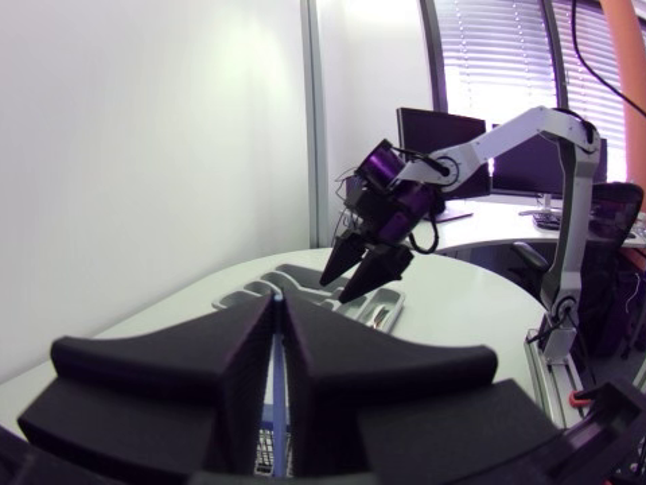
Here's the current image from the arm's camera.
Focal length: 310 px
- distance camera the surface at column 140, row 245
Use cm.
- 67.5 cm.
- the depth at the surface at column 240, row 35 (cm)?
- 90.4 cm.
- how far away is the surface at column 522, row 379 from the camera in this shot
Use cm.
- 42.3 cm.
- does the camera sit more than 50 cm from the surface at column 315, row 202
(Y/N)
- Y.
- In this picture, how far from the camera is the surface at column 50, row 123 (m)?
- 0.394 m.
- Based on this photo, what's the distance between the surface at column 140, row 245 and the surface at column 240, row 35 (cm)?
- 82.5 cm.
